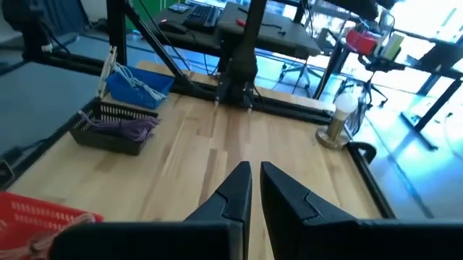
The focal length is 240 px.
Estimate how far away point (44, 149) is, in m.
0.46
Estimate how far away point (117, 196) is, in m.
0.42
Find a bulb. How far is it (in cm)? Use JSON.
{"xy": [346, 103], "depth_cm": 64.6}
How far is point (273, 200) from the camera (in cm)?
8.1
